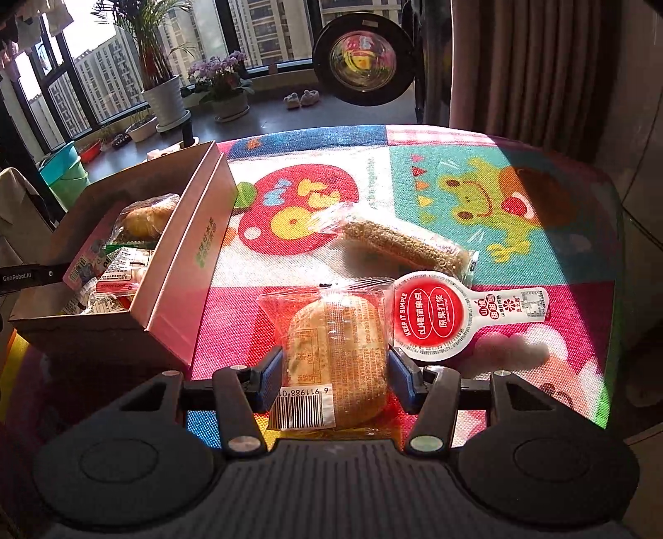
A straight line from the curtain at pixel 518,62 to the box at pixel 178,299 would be 23.1 in long.
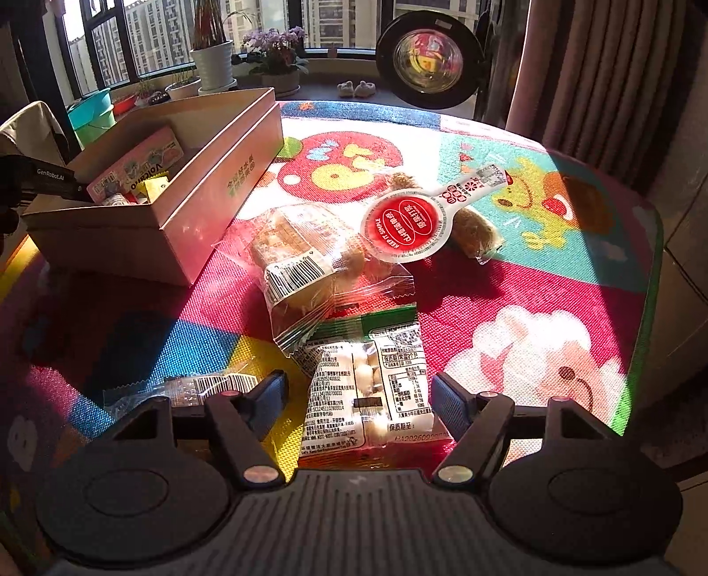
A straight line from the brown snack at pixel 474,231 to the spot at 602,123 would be 18.7 in long.
